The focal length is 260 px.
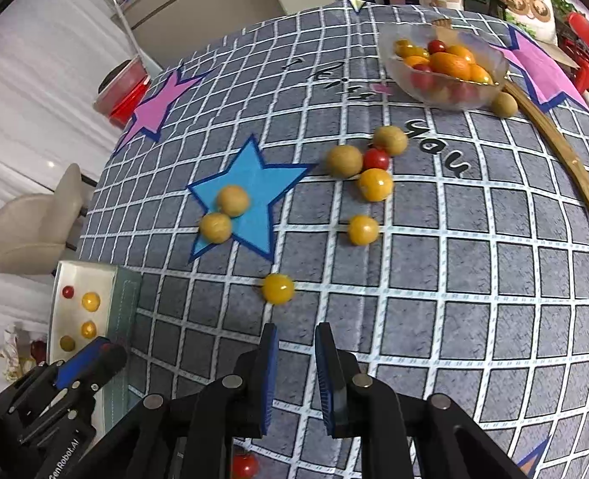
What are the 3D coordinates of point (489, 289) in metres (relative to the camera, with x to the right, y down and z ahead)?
(0.126, 0.029, 0.131)

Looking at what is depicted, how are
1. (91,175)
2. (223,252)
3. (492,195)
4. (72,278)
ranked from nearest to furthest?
(492,195), (223,252), (72,278), (91,175)

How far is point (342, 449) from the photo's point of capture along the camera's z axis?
0.413ft

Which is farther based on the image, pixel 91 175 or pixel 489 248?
pixel 91 175

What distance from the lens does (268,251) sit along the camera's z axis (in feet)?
0.638

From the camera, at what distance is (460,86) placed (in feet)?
0.465

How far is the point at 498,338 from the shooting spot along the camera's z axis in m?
0.118

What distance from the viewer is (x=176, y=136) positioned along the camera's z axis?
0.989ft

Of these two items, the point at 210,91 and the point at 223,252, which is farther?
the point at 210,91

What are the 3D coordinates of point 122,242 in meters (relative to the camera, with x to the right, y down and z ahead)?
(-0.212, -0.001, 0.271)

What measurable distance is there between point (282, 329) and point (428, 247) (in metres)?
0.114

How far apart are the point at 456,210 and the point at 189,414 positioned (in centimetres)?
18.8

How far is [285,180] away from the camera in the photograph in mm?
212

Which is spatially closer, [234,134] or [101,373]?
[101,373]

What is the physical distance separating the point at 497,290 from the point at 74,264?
1.622ft

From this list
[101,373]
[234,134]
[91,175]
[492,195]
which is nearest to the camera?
[101,373]

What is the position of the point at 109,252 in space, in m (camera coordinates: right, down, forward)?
(-0.243, 0.010, 0.279)

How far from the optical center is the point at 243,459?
13.1 centimetres

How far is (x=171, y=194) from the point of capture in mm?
261

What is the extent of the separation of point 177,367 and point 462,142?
304 mm

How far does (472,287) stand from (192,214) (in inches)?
9.54

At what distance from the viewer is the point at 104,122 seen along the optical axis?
48.16 inches
